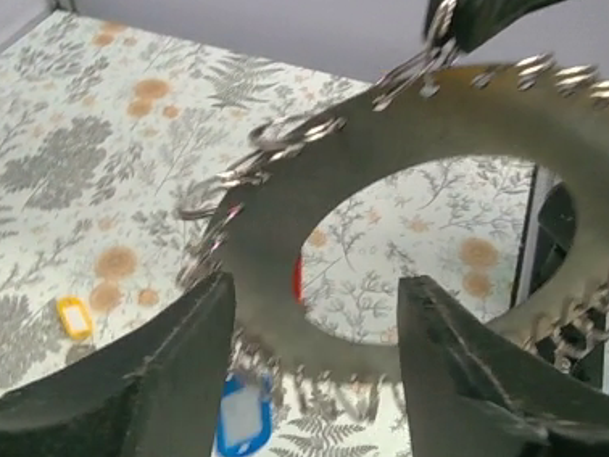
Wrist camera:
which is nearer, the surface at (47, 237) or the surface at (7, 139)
The surface at (47, 237) sits closer.
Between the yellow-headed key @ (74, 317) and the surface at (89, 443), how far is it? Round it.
About 53 centimeters.
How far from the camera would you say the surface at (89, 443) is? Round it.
About 6 centimeters from the camera.
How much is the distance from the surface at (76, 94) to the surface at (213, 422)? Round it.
Around 74 centimeters, point to point.
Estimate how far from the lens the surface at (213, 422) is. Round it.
I'd estimate 13 centimeters.
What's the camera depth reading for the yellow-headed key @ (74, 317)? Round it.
About 56 centimeters from the camera.
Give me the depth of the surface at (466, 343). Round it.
The depth is 10 centimeters.
